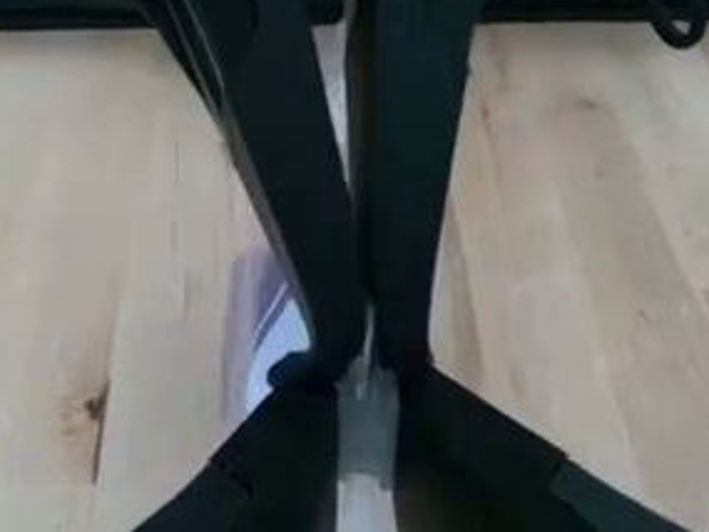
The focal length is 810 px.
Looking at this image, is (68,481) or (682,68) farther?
(682,68)

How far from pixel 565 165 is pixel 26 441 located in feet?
0.789

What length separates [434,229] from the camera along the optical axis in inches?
3.74

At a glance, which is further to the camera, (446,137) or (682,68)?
(682,68)

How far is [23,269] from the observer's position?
30.6 cm

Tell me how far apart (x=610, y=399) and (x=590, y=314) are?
3.5cm

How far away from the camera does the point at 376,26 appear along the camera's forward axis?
0.305 feet

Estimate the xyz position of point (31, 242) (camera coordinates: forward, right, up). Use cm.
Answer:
(31.4, -12.9, 0.9)

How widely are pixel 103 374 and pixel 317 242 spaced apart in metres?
0.211

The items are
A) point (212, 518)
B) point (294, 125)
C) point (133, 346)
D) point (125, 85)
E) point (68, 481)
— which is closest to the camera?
point (212, 518)

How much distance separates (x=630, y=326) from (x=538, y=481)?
0.247m

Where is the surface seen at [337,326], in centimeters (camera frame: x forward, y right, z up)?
(9.4, -0.2, -0.7)

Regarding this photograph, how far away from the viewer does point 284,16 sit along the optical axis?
0.301 ft

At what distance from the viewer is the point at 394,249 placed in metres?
0.094

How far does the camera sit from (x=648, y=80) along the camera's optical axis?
38.8 centimetres

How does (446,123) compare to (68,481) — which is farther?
(68,481)

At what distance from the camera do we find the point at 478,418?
3.38 inches

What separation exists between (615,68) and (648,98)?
23 mm

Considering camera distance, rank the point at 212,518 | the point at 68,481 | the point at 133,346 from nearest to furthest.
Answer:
1. the point at 212,518
2. the point at 68,481
3. the point at 133,346

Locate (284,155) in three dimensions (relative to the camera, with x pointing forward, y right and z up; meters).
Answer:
(0.092, -0.008, 0.012)

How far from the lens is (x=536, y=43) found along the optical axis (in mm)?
402

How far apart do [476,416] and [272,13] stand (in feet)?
0.163

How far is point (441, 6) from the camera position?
0.094m
